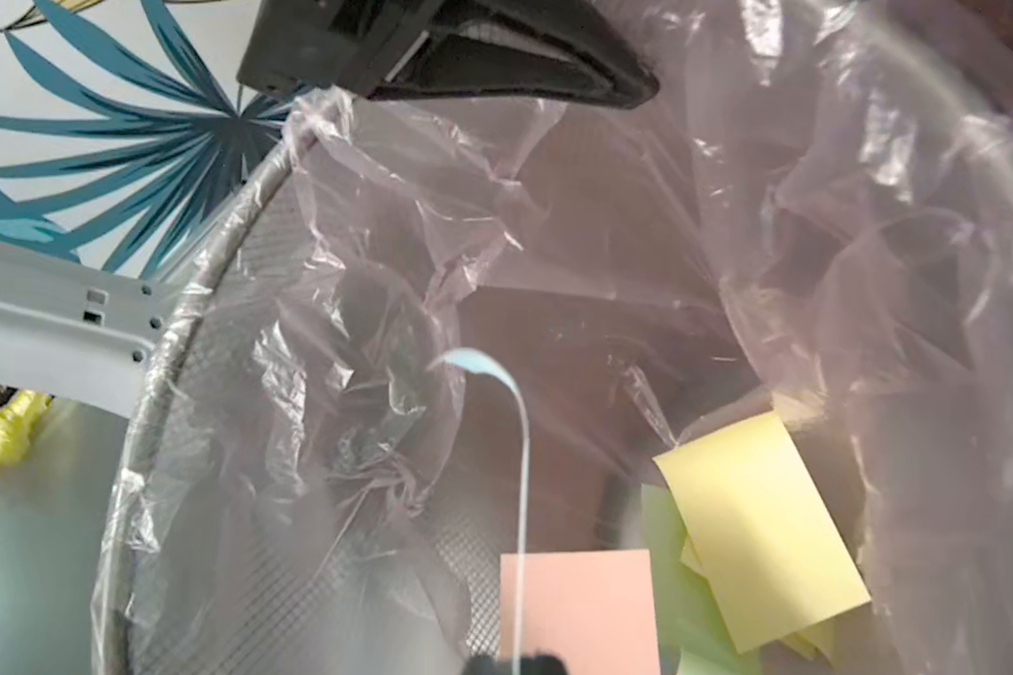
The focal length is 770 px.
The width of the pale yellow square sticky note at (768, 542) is five centimetres.
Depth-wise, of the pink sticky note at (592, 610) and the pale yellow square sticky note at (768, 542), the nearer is the pink sticky note.
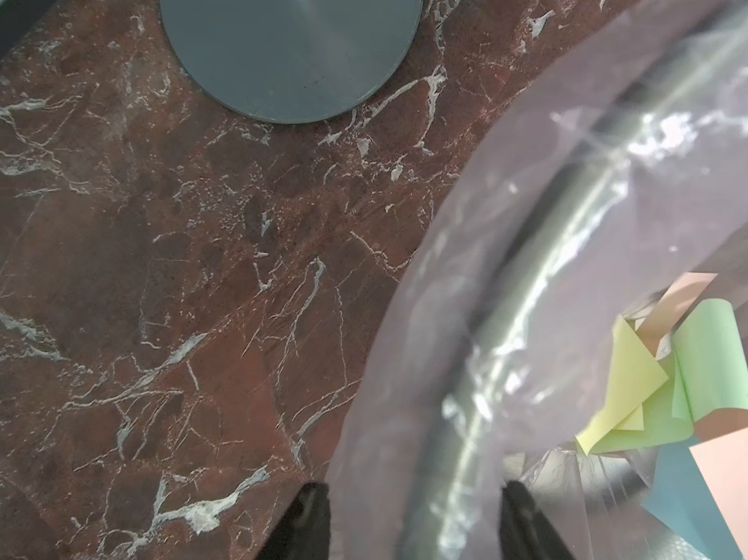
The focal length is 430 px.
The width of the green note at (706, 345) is three centimetres.
